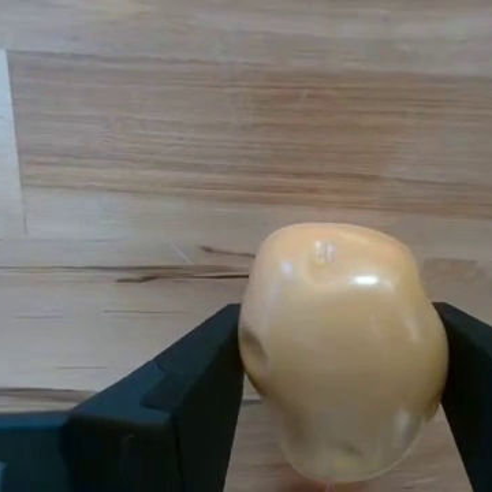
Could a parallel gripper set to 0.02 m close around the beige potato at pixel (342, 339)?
no
